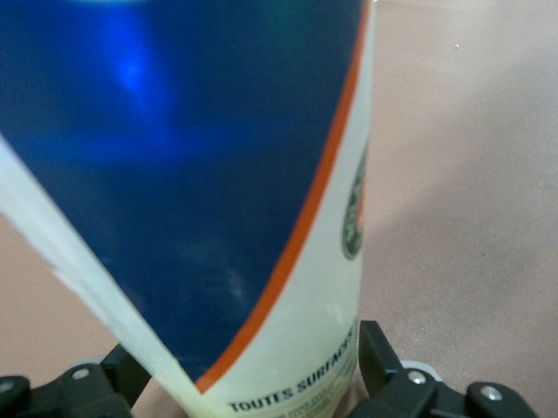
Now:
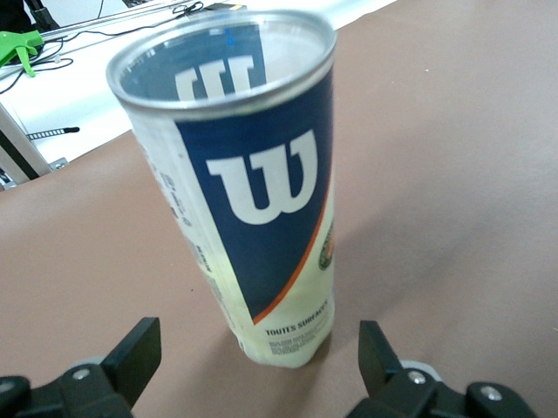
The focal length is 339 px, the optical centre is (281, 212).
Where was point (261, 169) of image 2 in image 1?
moved
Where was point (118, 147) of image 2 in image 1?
hidden
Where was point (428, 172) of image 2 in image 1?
[478, 151]
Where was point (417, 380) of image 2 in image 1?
on the gripper
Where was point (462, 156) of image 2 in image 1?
[521, 131]
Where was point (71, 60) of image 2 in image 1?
hidden
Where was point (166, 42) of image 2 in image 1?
out of view
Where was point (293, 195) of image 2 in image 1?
moved
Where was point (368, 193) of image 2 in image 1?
[398, 178]
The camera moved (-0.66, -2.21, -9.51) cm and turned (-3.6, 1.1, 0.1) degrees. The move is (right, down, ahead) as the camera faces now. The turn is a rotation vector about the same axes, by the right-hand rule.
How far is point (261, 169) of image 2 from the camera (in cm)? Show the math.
In image 1: it moved, so can't triangulate
Depth by eye ≈ 10.3 cm
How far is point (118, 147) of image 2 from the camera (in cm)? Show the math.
In image 1: hidden, so can't triangulate
Depth by eye ≈ 45.1 cm
